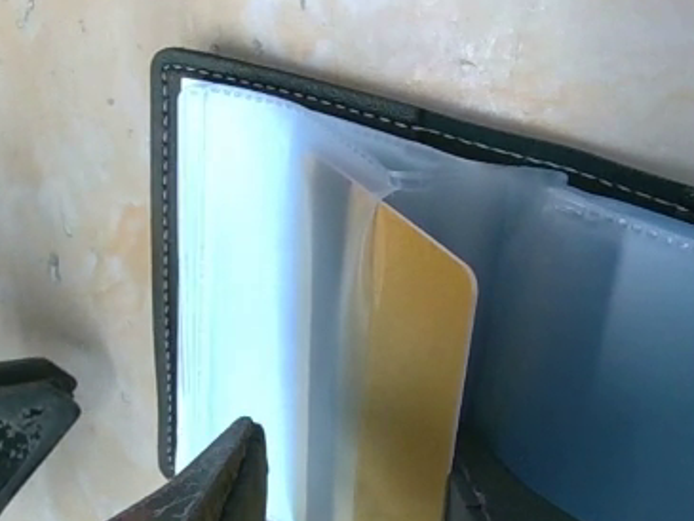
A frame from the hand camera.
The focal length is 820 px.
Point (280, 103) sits 148 mm from the camera.
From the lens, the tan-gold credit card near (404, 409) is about 127 mm away.
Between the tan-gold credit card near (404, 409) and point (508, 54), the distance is 57 mm.
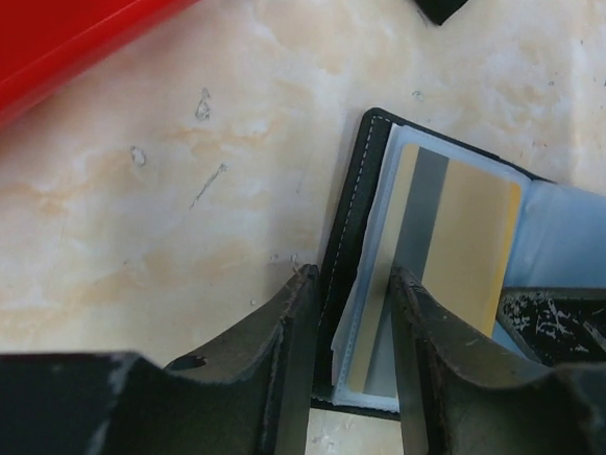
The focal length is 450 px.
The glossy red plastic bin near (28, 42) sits 103 mm from the camera.
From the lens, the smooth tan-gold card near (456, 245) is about 156 mm away.
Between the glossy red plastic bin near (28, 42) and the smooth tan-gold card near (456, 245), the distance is 134 mm.
